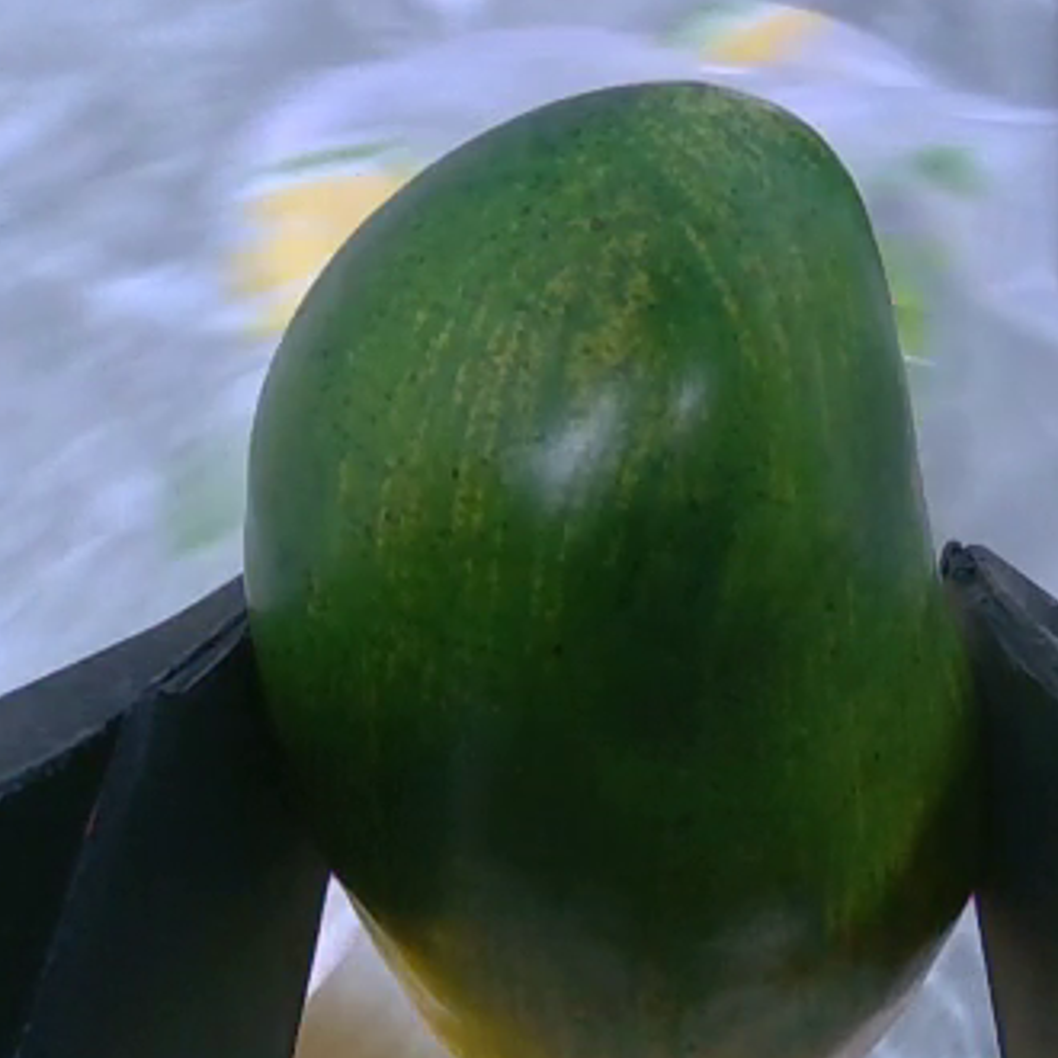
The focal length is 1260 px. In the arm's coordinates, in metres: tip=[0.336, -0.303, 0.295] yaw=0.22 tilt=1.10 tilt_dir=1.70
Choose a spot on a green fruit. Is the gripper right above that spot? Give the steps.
Green fruit: pixel (607, 665)
Spot straight below the gripper: (663, 564)
Error right in the image: about -0.011 m
Error up in the image: about -0.013 m
Image right, in the arm's axes = (cos(yaw), sin(yaw)) = (cos(0.22), sin(0.22)) = (0.976, 0.218)
Image up, in the arm's axes = (-sin(yaw), cos(yaw)) = (-0.218, 0.976)
Move = error right * image right + error up * image up = -0.011 * (0.976, 0.218) + (-0.013) * (-0.218, 0.976) = (-0.008, -0.015) m
Goal = tip + move = (0.336, -0.303) + (-0.008, -0.015) = (0.328, -0.318) m
Distance to move = sqrt((-0.008)^2 + (-0.015)^2) = 0.017 m
Lined up (within 0.02 m)? 0.017 < 0.02, so yes
